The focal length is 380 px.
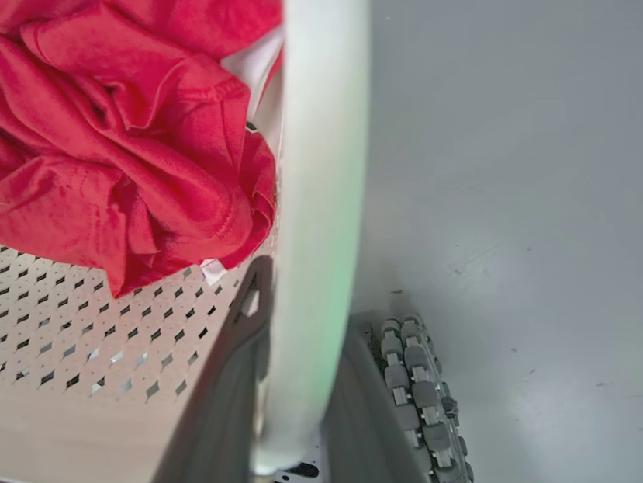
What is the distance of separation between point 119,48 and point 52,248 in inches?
3.80

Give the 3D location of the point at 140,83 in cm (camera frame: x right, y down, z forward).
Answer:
(-7.7, -6.8, 15.6)

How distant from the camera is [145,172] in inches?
6.20

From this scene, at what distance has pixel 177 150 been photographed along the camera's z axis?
0.560 ft

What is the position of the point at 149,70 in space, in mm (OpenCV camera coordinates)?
(-72, -72, 154)

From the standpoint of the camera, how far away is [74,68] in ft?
0.48

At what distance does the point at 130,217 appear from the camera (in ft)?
0.56

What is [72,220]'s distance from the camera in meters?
0.17

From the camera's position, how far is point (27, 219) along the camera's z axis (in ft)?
0.53

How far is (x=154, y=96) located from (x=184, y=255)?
7.6 centimetres

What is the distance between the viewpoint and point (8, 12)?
136mm

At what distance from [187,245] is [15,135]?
0.09 metres

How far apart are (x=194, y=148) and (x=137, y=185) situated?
0.101 feet

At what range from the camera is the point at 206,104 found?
16.6cm

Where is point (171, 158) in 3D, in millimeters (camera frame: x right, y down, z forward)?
(-64, -36, 158)

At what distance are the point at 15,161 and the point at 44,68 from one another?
0.143 feet

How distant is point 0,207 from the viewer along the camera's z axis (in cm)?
15.4

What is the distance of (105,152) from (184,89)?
43 millimetres
